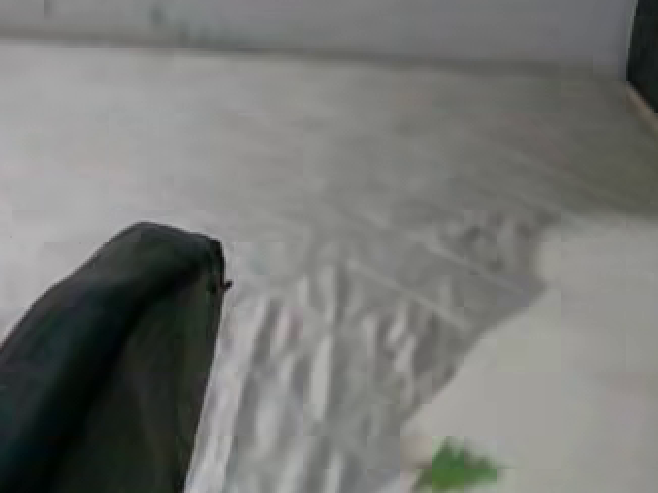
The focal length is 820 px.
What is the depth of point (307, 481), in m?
0.608
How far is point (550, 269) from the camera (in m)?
0.659
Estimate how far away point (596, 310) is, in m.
0.555
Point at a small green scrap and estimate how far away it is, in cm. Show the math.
Location: (457, 469)
Opposite edges: (424, 466), (497, 466)
Size in pixels = 497 - 424 = 73 px
True size ~ 4.0 cm
Distance from the camera = focal length * true size / size in pixels = 820 * 4.0 / 73 = 44.9 cm
